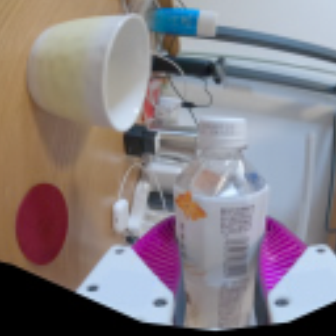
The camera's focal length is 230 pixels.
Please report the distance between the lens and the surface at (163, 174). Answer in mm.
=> approximately 600 mm
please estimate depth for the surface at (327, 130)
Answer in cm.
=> approximately 64.7 cm
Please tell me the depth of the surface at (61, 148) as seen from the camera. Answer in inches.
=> approximately 10.5 in
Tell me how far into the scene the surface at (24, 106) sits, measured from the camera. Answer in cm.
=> approximately 18.5 cm
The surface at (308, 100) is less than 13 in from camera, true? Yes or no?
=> no
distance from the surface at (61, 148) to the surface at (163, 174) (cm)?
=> approximately 35.8 cm
